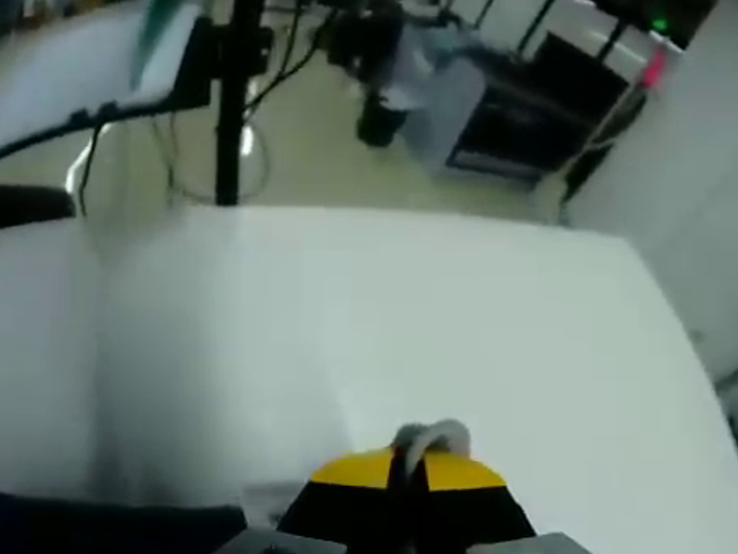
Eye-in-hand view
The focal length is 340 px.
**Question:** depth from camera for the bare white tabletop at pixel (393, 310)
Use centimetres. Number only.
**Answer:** 29.4

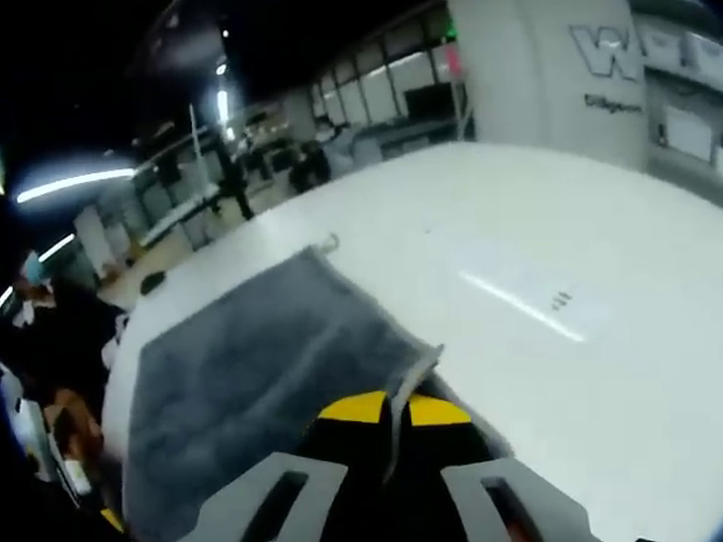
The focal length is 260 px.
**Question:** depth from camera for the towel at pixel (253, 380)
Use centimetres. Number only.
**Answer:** 20.2

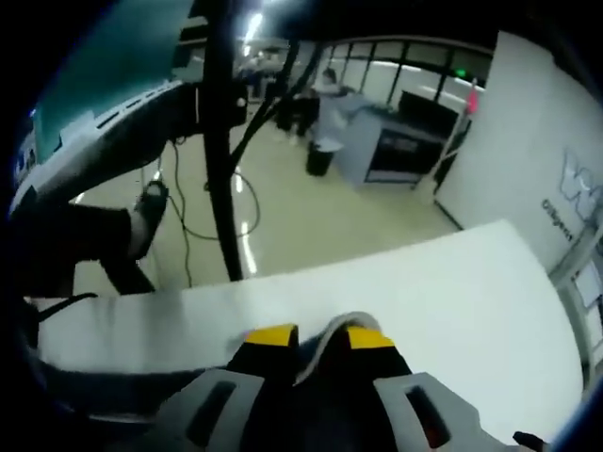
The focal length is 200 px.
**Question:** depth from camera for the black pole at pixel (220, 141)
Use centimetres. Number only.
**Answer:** 21.0

